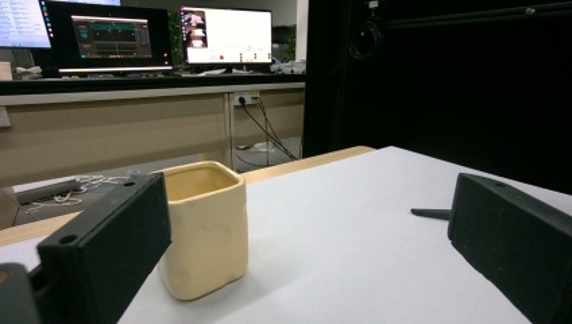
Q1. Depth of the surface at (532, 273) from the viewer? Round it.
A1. The depth is 7 centimeters.

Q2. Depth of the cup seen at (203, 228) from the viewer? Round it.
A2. The depth is 25 centimeters.

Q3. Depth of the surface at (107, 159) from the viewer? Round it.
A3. The depth is 146 centimeters.

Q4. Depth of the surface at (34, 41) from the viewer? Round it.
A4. The depth is 307 centimeters.

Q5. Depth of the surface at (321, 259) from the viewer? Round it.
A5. The depth is 33 centimeters.

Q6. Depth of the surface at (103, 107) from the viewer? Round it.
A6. The depth is 136 centimeters.

